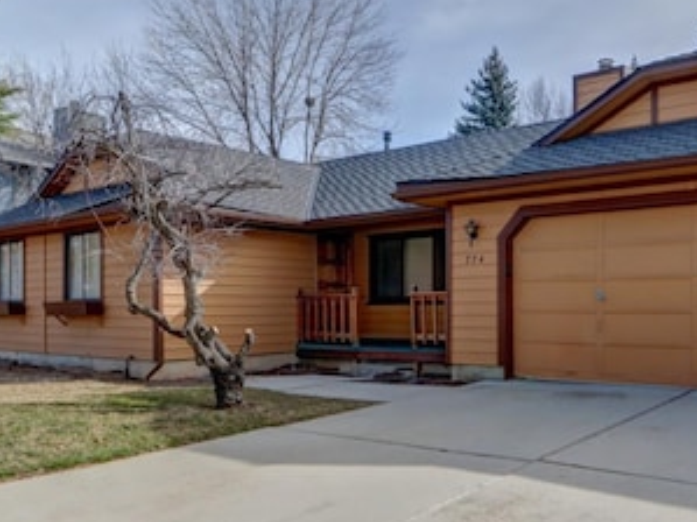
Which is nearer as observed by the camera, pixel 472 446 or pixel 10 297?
pixel 472 446

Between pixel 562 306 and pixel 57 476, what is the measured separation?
5937mm

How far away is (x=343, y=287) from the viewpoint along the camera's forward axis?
12.5 metres

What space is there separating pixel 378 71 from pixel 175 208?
1779 cm

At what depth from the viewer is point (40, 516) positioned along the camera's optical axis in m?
4.03

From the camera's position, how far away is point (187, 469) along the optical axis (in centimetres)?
489

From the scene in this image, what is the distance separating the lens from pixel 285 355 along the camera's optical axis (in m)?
11.9

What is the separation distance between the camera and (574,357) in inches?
322

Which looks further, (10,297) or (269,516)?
(10,297)

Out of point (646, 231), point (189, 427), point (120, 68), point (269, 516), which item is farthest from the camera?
point (120, 68)

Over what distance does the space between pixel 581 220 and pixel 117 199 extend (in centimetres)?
674

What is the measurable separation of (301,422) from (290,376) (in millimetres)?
4274

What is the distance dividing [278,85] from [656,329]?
19.6 m

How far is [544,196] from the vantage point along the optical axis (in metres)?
8.59

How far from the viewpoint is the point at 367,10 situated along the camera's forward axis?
24567 millimetres

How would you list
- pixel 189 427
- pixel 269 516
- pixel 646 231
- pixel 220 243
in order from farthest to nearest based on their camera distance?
pixel 220 243, pixel 646 231, pixel 189 427, pixel 269 516

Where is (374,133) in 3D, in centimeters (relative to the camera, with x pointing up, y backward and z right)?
(452, -2522, 111)

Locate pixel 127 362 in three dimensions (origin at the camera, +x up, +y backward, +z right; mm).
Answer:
(-1637, -11205, -3353)

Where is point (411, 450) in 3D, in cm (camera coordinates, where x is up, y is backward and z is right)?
(-144, -499, 49)

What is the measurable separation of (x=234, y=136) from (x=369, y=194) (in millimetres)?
13184

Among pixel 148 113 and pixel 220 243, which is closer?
pixel 148 113

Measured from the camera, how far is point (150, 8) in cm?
2296

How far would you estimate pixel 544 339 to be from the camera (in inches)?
335
